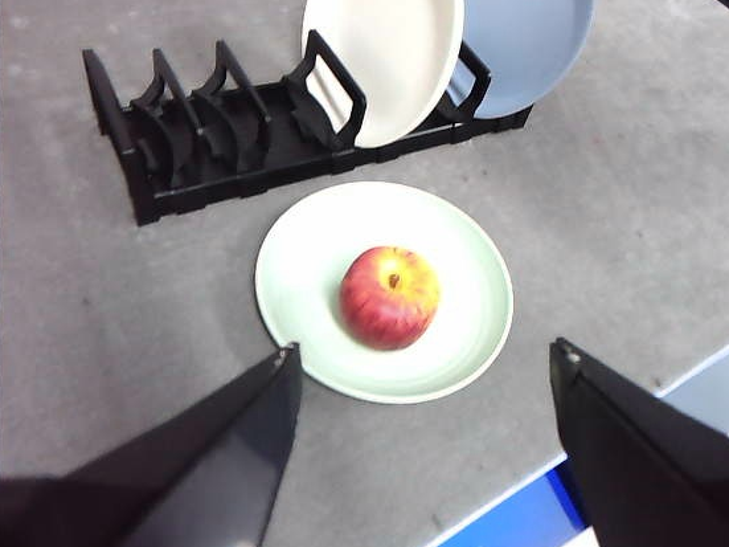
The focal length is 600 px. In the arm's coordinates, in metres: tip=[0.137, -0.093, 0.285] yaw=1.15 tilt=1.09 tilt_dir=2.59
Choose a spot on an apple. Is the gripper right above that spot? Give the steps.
Apple: at (388, 288)
Going straight down, the gripper lands: below the picture
Error right in the picture ~ 0.024 m
Error up in the picture ~ 0.176 m
Picture right, in the arm's axes = (cos(yaw), sin(yaw)) = (cos(1.15), sin(1.15)) = (0.408, 0.913)
Picture up, in the arm's axes = (-sin(yaw), cos(yaw)) = (-0.913, 0.408)
Move = error right * picture right + error up * picture up = 0.024 * (0.408, 0.913) + 0.176 * (-0.913, 0.408) = (-0.151, 0.094) m
Goal = tip + move = (0.137, -0.093) + (-0.151, 0.094) = (-0.014, 0.001) m
Distance to move = sqrt((-0.151)**2 + 0.094**2) = 0.178 m
Lined up (within 0.02 m)? 0.178 >= 0.02, so no
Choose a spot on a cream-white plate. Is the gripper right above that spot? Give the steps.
Cream-white plate: at (308, 248)
Going straight down, the gripper lands: below the picture
Error right in the picture ~ -0.033 m
Error up in the picture ~ 0.246 m
Picture right, in the arm's axes = (cos(yaw), sin(yaw)) = (cos(1.15), sin(1.15)) = (0.408, 0.913)
Picture up, in the arm's axes = (-sin(yaw), cos(yaw)) = (-0.913, 0.408)
Move = error right * picture right + error up * picture up = -0.033 * (0.408, 0.913) + 0.246 * (-0.913, 0.408) = (-0.238, 0.070) m
Goal = tip + move = (0.137, -0.093) + (-0.238, 0.070) = (-0.101, -0.023) m
Distance to move = sqrt((-0.238)**2 + 0.070**2) = 0.248 m
Lined up (within 0.02 m)? 0.248 >= 0.02, so no
